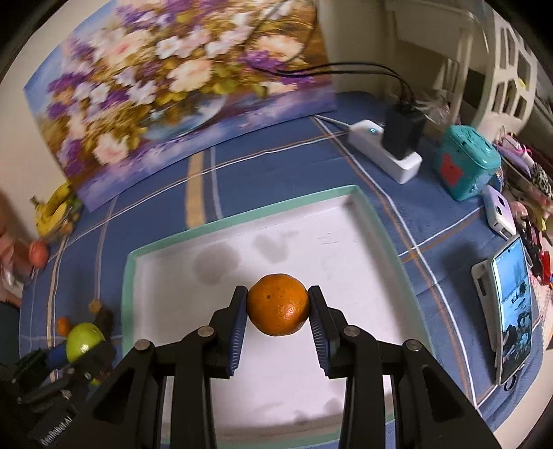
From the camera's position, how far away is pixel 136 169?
33.2 cm

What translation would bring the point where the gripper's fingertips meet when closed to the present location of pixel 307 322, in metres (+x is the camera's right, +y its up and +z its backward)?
(0.027, -0.041, -0.052)

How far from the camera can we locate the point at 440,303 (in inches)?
6.32

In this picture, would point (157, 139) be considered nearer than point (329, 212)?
No

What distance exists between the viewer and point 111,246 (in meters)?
0.276

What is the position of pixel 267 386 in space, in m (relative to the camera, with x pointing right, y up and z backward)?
(-0.007, -0.134, -0.156)

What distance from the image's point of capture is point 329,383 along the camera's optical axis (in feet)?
0.490

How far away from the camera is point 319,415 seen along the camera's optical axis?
0.135 meters

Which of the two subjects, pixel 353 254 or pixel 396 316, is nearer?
pixel 396 316

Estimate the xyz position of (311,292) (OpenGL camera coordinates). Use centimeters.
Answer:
(1.9, -2.8, -10.6)

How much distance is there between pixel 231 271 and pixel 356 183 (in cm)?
18.6

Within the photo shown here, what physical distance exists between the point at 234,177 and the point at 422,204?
0.257 m

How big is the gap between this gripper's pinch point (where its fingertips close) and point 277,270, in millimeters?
83

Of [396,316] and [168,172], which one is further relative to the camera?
[168,172]

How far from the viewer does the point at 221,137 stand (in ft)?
1.124

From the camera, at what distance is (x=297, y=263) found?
0.212 metres

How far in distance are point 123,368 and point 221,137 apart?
1.222ft

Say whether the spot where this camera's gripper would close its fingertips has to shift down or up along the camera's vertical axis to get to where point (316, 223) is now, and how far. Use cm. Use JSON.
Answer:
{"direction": "up", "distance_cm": 5.2}

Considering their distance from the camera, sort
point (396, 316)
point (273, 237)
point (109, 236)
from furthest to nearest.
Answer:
point (109, 236), point (273, 237), point (396, 316)

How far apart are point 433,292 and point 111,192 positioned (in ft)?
1.832

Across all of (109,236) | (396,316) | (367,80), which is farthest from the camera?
(367,80)

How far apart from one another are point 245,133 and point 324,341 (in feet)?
1.195

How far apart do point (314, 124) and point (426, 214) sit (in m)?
0.239

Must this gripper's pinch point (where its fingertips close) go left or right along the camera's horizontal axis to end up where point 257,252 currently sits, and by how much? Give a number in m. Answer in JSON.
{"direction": "left", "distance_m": 0.020}

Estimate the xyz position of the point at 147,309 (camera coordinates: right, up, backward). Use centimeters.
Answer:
(-15.6, -8.7, -21.3)

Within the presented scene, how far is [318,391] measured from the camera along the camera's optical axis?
0.147 meters

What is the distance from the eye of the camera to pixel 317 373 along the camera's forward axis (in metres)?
0.156
